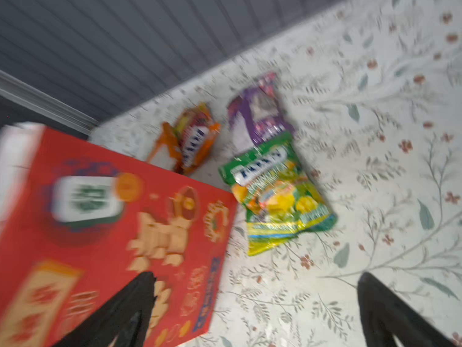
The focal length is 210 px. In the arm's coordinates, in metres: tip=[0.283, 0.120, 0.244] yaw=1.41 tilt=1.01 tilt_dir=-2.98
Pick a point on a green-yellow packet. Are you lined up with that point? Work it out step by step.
Green-yellow packet: pixel (278, 190)
Where the gripper would land if lowered vertically: (330, 277)
Error right in the picture ≈ -0.054 m
Error up in the picture ≈ 0.112 m
Picture right, in the arm's axes = (cos(yaw), sin(yaw)) = (cos(1.41), sin(1.41)) = (0.160, 0.987)
Picture up, in the arm's axes = (-sin(yaw), cos(yaw)) = (-0.987, 0.160)
Move = error right × picture right + error up × picture up = -0.054 × (0.160, 0.987) + 0.112 × (-0.987, 0.160) = (-0.119, -0.035) m
Goal = tip + move = (0.283, 0.120) + (-0.119, -0.035) = (0.164, 0.085) m
Length of the move = √((-0.119)² + (-0.035)²) = 0.124 m
Lined up (within 0.02 m)? 0.124 ≥ 0.02, so no
